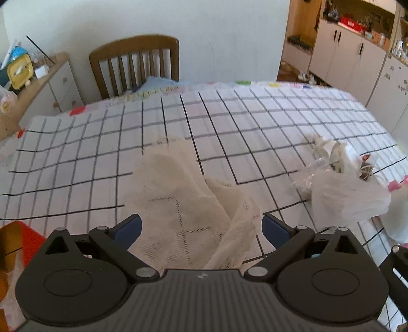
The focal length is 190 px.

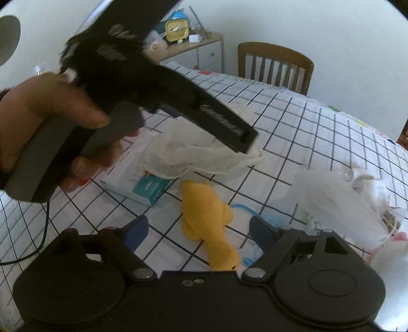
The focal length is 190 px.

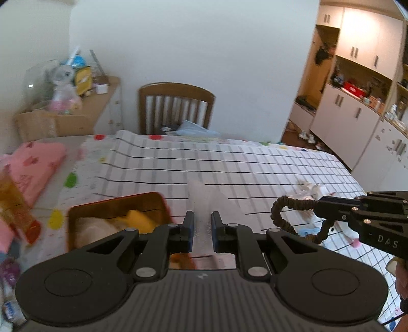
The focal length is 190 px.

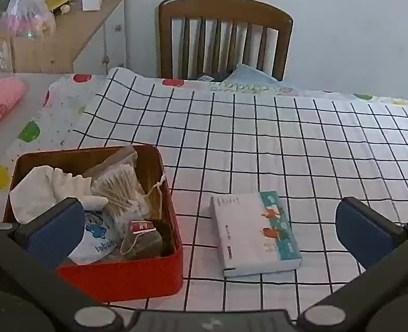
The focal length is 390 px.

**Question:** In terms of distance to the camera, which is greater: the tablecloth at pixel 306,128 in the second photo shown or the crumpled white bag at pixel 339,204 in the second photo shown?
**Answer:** The tablecloth

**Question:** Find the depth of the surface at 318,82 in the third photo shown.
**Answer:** 2464mm

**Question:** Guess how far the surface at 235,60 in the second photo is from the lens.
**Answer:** 1044mm

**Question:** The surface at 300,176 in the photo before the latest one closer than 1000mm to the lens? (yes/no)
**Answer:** Yes

